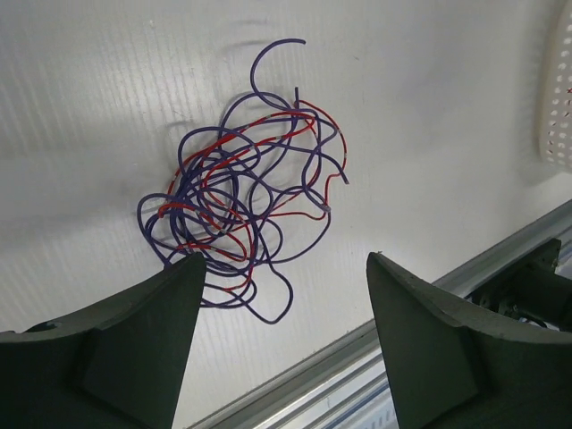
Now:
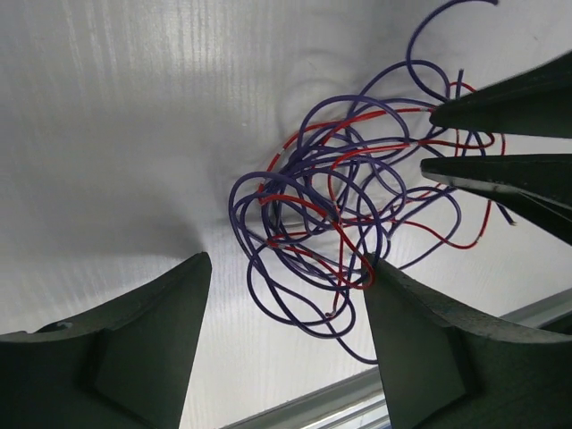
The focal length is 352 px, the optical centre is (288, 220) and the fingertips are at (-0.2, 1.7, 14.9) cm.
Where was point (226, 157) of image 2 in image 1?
[128, 190]
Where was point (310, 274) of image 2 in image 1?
[221, 269]
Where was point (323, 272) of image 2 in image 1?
[230, 264]
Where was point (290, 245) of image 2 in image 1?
[199, 248]
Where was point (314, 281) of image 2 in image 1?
[222, 272]
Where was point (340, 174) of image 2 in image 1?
[217, 189]
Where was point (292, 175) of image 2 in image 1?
[187, 195]
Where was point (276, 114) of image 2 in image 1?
[160, 152]
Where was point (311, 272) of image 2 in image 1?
[222, 267]
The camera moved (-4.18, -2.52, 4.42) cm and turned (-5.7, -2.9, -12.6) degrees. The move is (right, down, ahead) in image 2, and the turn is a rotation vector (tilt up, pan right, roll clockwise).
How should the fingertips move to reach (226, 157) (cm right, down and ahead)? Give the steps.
Same point in image 1: (128, 190)
Lens distortion: small
Corrected for the turn = (128, 190) rotated by (5.7, 2.9, 12.6) degrees = (160, 123)
Parallax in x = 160 - 226 = -66 px
Pixels from centre = 160 - 288 = -128 px
Depth = (focal length × move right - pixels from centre × move ahead) / parallax = (352 × (-4.18) - (-128) × 4.42) / (-66) = (-1471.36 - (-565.76)) / (-66) = -905.6 / (-66) = 13.7 cm
Right of the camera = (x - centre x) × depth / focal length = (226 - 288) × 13.7 / 352 = -2.4 cm
Down from the camera = (y - centre y) × depth / focal length = (157 - 220) × 13.7 / 352 = -2.5 cm
Offset = (right, down, depth) - fingertips = (-2.4, -2.5, 13.7) - (-0.2, 1.7, 14.9) = (-2.2, -4.2, -1.2) cm
Would the fingertips close on that exact spot? no
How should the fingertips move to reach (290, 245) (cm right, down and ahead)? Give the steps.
Same point in image 1: (199, 248)
Lens distortion: small
Corrected for the turn = (199, 248) rotated by (5.7, 2.9, 12.6) degrees = (218, 195)
Parallax in x = 218 - 290 = -72 px
Pixels from centre = 218 - 288 = -70 px
Depth = (focal length × move right - pixels from centre × move ahead) / parallax = (352 × (-4.18) - (-70) × 4.42) / (-72) = (-1471.36 - (-309.4)) / (-72) = -1161.96 / (-72) = 16.1 cm
Right of the camera = (x - centre x) × depth / focal length = (290 - 288) × 16.1 / 352 = 0.1 cm
Down from the camera = (y - centre y) × depth / focal length = (245 - 220) × 16.1 / 352 = 1.1 cm
Offset = (right, down, depth) - fingertips = (0.1, 1.1, 16.1) - (-0.2, 1.7, 14.9) = (0.3, -0.6, 1.2) cm
Would the fingertips close on that exact spot? maybe
